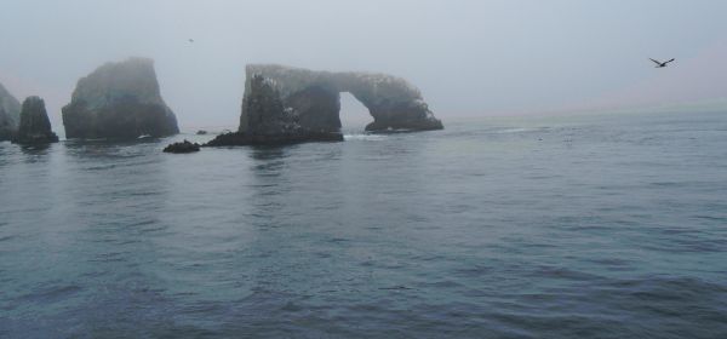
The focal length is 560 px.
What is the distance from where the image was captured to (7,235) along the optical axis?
1955 centimetres

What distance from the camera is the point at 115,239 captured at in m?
18.0

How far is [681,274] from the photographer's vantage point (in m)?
11.9

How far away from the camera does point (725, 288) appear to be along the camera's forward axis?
10852 millimetres

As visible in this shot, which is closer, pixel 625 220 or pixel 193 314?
pixel 193 314

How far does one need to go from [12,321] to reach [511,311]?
9.14 metres

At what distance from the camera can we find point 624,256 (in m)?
13.5

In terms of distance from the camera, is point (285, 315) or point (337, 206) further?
point (337, 206)

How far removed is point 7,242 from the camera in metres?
18.2

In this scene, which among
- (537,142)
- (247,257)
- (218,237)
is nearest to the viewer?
(247,257)

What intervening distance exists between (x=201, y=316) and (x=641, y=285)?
860cm

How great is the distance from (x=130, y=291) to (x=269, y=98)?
223ft

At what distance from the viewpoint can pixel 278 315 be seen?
10250 millimetres

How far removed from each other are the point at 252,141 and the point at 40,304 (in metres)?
67.7

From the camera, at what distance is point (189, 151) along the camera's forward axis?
214 feet

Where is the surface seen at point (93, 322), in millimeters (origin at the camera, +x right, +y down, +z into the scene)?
(-4900, 2786, 10180)

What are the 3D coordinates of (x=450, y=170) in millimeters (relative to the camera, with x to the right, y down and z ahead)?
(5887, 41, 38062)

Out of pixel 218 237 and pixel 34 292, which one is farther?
pixel 218 237

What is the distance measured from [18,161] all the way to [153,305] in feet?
198

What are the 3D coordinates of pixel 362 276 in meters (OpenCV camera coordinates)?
(-0.01, 2.41, 12.59)

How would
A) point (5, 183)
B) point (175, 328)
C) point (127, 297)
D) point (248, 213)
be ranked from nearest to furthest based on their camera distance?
point (175, 328)
point (127, 297)
point (248, 213)
point (5, 183)

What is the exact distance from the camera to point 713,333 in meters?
8.80

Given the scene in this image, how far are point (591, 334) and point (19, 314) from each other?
1039 centimetres
